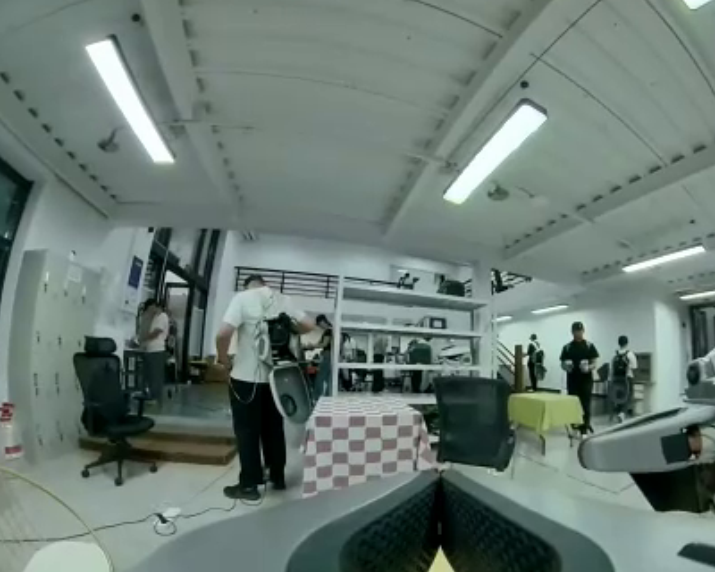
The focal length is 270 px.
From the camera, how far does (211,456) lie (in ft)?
7.456

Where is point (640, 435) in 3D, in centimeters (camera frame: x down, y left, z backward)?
(9.4, -18.3, -9.5)

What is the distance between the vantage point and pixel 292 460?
2.448m

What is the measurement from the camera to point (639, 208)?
2081 millimetres

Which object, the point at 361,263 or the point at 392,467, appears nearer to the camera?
the point at 392,467

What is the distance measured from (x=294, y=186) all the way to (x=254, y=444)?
2676mm

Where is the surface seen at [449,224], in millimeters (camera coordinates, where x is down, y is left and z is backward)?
(-895, -1238, -3628)

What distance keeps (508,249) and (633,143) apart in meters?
2.563

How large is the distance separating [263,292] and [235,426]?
3.328 ft

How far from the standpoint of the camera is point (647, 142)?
136.1cm

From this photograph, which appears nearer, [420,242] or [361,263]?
[420,242]

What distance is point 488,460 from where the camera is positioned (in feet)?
4.270

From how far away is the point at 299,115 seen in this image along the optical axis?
2188mm

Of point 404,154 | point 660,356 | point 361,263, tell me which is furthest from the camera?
point 361,263

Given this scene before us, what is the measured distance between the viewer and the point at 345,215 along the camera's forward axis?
3794mm

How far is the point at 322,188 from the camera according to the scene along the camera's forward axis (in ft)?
10.548

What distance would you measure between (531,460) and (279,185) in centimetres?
423.2

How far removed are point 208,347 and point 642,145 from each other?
9311 millimetres

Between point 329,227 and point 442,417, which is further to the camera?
point 329,227

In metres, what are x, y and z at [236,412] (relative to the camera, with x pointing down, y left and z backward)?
(0.868, 0.922, -1.843)

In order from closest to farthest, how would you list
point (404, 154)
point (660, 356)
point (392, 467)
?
point (392, 467)
point (404, 154)
point (660, 356)

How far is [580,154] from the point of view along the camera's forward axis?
1.843 m

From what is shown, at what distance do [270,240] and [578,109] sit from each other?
8.481 m
